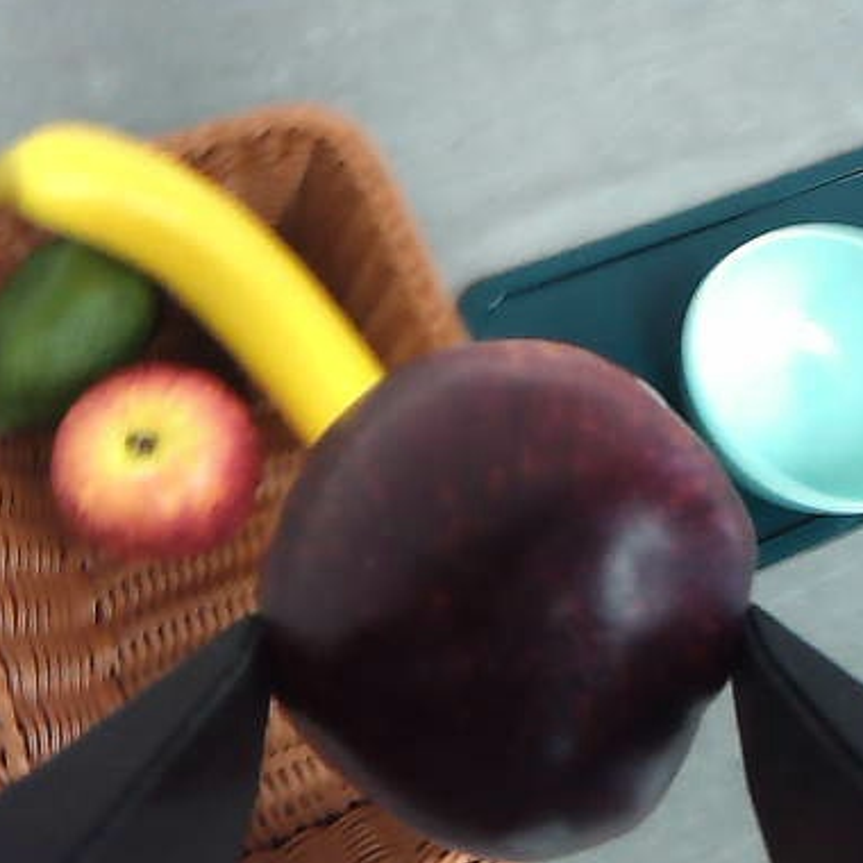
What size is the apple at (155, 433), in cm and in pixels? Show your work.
Physical size ≈ 6.6 cm
Edges: (155, 364), (155, 557)
Size in the image = 557 - 364 = 193 px
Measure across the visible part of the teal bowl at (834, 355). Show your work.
Physical size ≈ 12.2 cm
Edges: (838, 225), (838, 512)
Size in the image = 512 - 225 = 287 px
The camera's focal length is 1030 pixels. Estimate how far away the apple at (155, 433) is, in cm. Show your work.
Depth = focal length × physical size / size in the image = 1030 × 6.6 / 193 = 35.2 cm
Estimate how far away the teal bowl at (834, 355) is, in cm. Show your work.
Depth = focal length × physical size / size in the image = 1030 × 12.2 / 287 = 43.8 cm
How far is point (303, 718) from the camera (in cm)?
11.2
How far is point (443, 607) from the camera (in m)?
0.102
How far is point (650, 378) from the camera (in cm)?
46.1
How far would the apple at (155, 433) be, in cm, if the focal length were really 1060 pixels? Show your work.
Depth = focal length × physical size / size in the image = 1060 × 6.6 / 193 = 36.2 cm
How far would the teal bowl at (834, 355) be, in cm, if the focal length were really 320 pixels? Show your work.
Depth = focal length × physical size / size in the image = 320 × 12.2 / 287 = 13.6 cm
